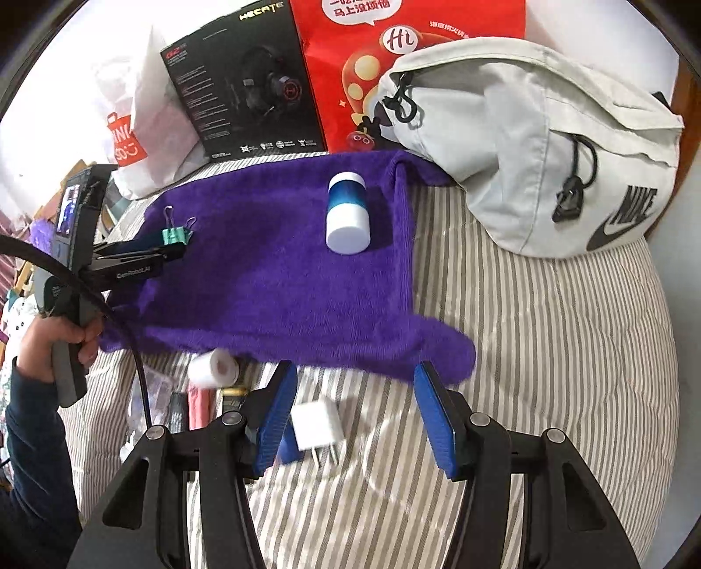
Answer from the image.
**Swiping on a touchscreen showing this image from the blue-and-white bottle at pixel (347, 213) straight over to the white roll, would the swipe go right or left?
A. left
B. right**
A.

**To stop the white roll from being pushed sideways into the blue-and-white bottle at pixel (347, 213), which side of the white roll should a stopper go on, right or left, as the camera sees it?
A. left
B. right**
B.

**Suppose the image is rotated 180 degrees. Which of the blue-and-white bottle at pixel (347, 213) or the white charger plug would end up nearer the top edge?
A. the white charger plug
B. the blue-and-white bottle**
A.

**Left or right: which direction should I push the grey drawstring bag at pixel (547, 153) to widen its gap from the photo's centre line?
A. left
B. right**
B.

